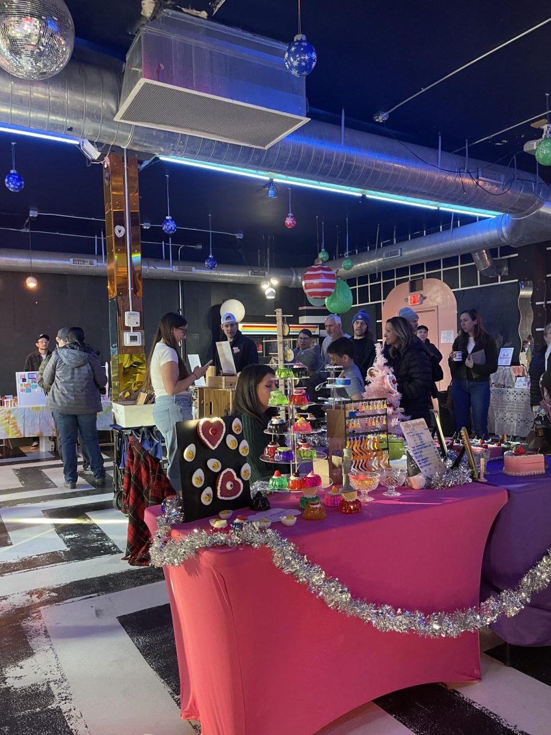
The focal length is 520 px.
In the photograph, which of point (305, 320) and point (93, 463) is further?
point (305, 320)

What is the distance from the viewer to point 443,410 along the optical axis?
22.7ft

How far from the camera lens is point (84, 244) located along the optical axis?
1038 centimetres

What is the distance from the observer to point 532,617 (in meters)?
2.10

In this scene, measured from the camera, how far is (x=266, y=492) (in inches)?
78.7

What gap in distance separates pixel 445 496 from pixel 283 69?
3322mm

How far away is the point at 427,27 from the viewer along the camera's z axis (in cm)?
388

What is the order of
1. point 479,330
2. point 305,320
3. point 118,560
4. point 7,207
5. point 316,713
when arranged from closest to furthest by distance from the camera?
point 316,713
point 118,560
point 479,330
point 7,207
point 305,320

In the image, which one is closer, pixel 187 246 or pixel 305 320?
pixel 187 246

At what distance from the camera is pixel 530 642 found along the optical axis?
2.10 meters

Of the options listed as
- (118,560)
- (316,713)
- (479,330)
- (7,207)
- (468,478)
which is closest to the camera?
(316,713)

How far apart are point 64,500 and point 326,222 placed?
21.3 feet

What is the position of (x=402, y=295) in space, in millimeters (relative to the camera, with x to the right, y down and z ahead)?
(2742, -1553, 11258)

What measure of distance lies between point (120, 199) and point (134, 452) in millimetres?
3315

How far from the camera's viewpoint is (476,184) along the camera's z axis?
5.80 m

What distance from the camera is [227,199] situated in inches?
307

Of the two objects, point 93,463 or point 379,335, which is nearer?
point 93,463

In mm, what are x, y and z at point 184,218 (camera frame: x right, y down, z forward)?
(-1557, -2542, 8930)

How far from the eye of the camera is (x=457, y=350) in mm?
5441

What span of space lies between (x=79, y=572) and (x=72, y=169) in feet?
16.9

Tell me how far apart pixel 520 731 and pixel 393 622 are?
54cm

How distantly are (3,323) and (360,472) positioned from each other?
10081 millimetres

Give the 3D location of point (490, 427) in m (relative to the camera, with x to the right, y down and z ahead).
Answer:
(2.89, 0.80, 7.00)
